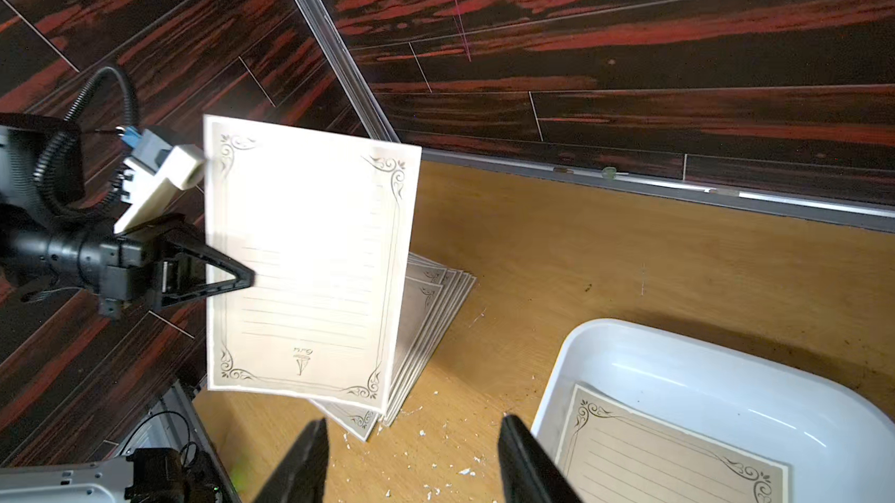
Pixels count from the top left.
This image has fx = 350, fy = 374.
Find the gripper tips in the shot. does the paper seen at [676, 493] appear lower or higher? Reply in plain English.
The paper seen at [676, 493] is lower in the shot.

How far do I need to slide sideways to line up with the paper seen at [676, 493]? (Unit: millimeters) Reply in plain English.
It's 262mm to the right.

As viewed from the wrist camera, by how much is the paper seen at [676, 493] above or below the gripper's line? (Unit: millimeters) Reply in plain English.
That's 274mm down, gripper frame.

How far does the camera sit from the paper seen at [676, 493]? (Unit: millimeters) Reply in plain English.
About 342mm.

